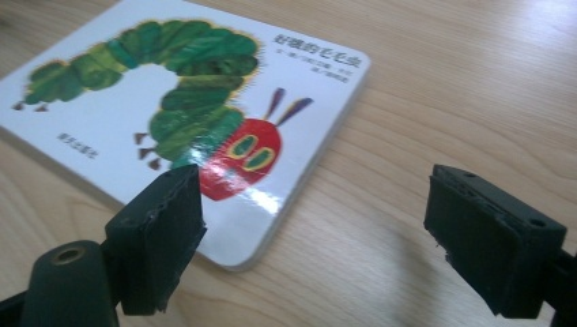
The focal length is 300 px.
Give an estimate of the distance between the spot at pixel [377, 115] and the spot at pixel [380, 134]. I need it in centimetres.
1.2 centimetres
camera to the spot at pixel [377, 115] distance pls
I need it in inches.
5.9 inches
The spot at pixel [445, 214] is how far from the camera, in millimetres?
74 millimetres
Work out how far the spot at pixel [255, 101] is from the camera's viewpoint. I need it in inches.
5.7 inches
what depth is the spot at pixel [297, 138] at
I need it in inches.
5.1 inches
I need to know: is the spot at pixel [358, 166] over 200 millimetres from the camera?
nope
